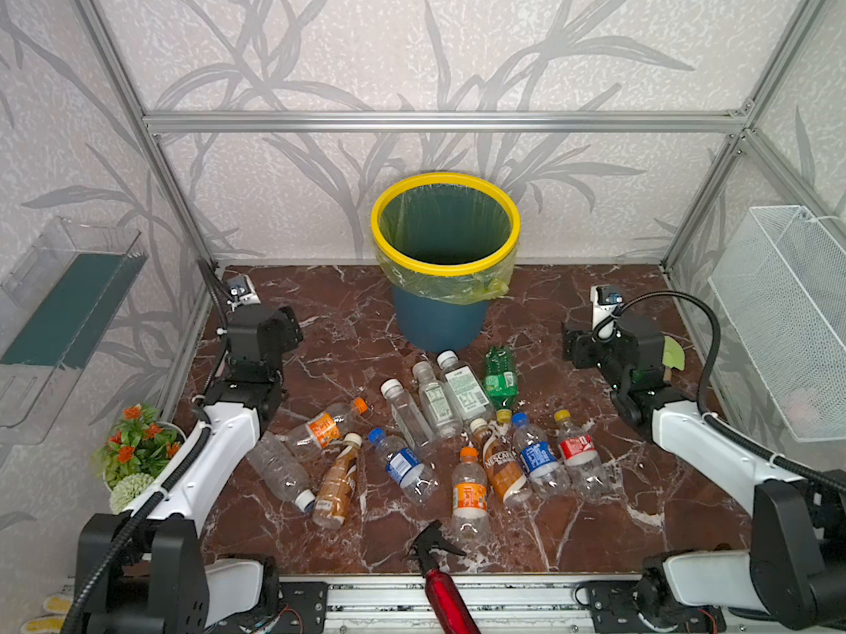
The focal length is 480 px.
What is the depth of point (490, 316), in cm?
113.3
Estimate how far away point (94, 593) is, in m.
0.383
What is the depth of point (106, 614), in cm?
41.3
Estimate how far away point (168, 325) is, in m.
1.108
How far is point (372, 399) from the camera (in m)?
0.995
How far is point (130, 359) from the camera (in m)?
0.962
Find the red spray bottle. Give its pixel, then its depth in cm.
(446, 604), 72.9 cm
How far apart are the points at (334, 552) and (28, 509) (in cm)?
45.7
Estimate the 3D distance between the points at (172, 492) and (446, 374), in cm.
60.2
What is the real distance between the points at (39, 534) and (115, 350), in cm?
32.5
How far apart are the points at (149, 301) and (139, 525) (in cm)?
72.3
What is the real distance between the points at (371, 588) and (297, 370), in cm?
45.6
